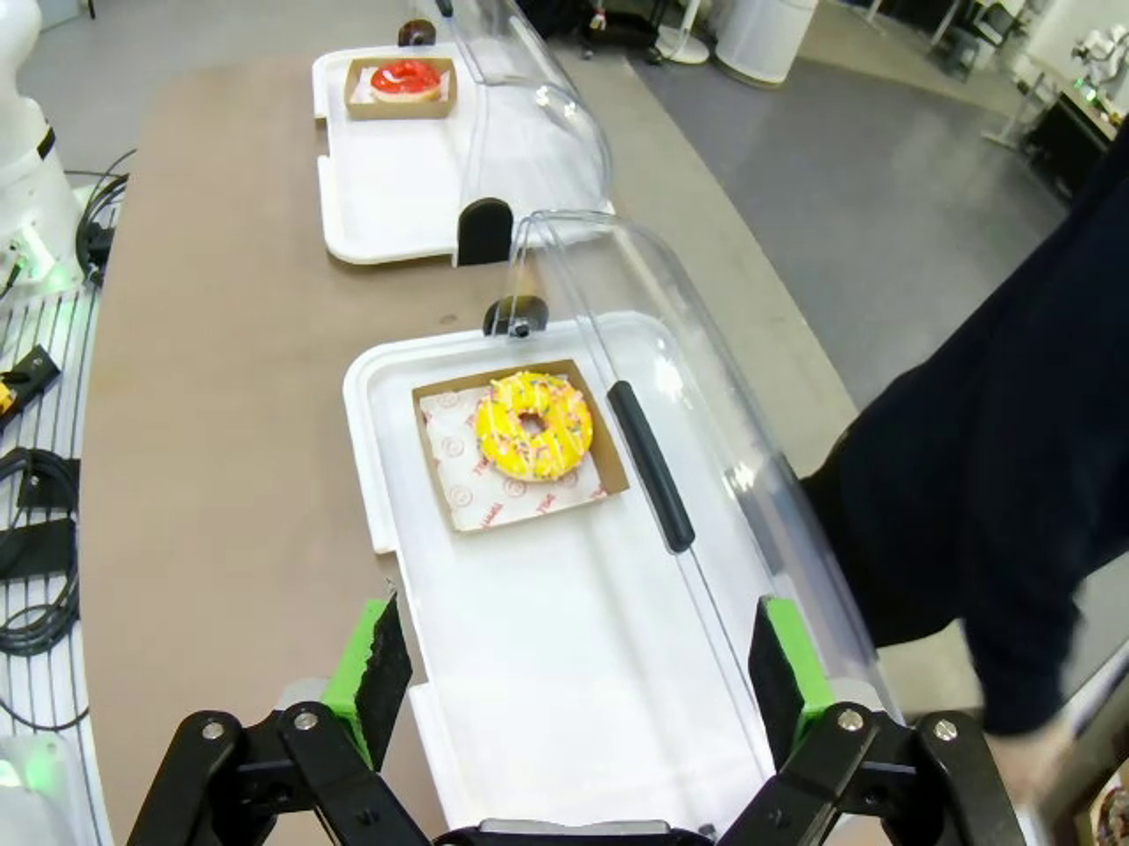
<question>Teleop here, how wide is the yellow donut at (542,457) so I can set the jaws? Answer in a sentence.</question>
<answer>I'd estimate 9.2 centimeters.</answer>
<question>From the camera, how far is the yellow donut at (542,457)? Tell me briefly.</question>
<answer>49.3 centimeters from the camera.</answer>
